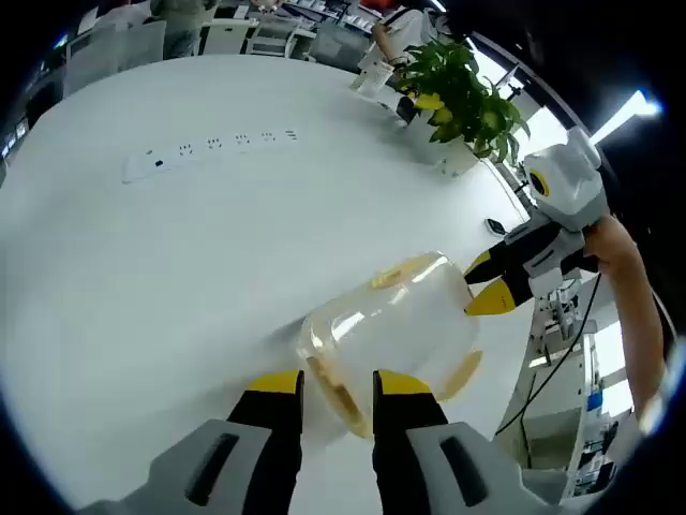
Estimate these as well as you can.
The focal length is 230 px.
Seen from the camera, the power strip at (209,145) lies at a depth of 241 millimeters.
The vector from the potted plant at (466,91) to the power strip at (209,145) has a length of 489 millimeters.
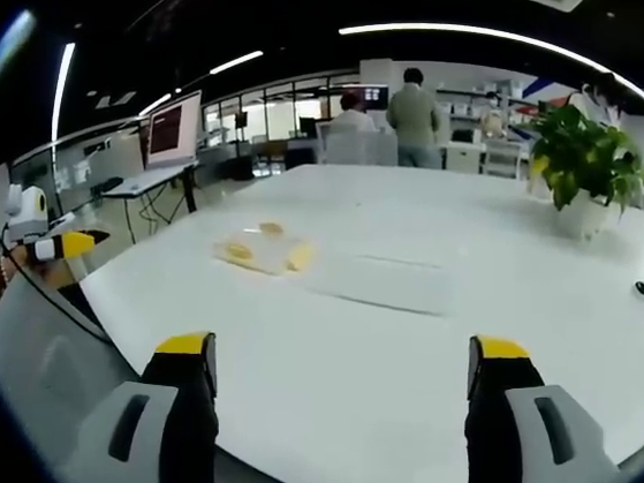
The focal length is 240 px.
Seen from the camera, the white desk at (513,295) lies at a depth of 262 millimeters.
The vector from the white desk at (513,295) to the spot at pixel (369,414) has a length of 259 millimeters.
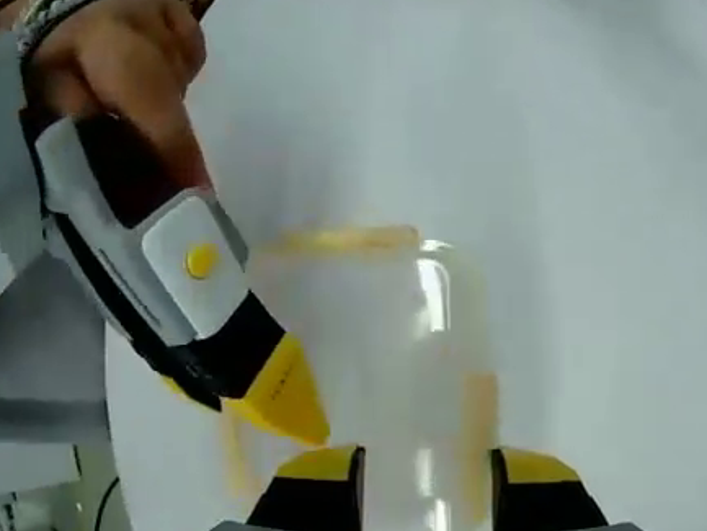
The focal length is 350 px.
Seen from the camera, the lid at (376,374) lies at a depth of 200 millimeters.
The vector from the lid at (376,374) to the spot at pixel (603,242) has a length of 169 millimeters.
